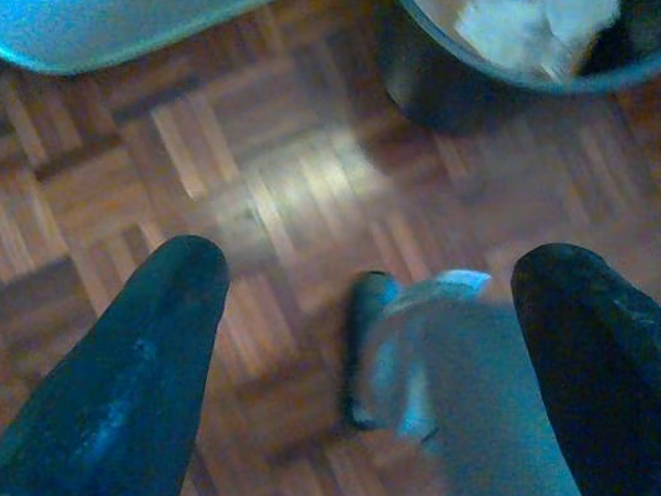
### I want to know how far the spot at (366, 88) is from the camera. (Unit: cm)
roughly 63.3 cm

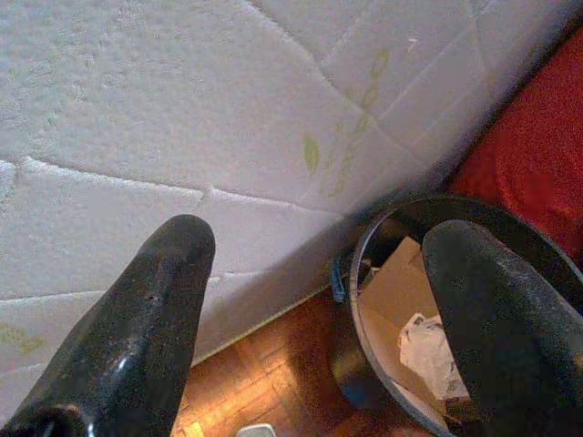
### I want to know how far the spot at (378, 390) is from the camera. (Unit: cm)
roughly 33.2 cm

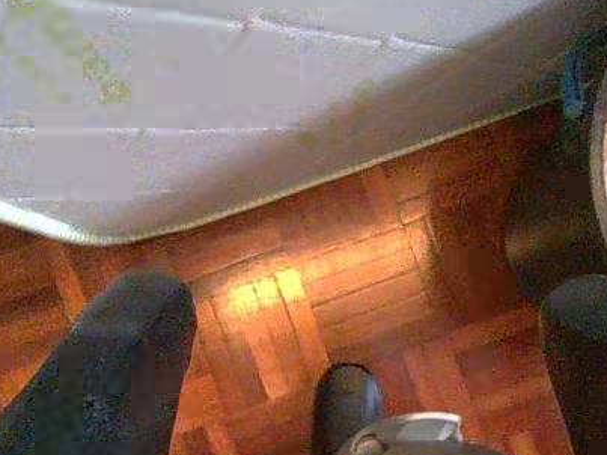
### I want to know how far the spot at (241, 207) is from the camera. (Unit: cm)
roughly 62.1 cm

